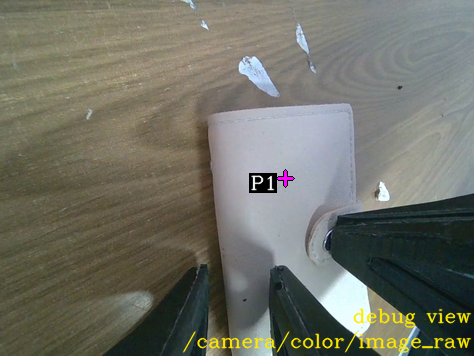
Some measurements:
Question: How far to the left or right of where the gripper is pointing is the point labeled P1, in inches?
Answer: 0.6 inches to the right

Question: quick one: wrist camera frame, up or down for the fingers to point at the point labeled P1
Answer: up

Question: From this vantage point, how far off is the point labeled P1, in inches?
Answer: 4.0 inches

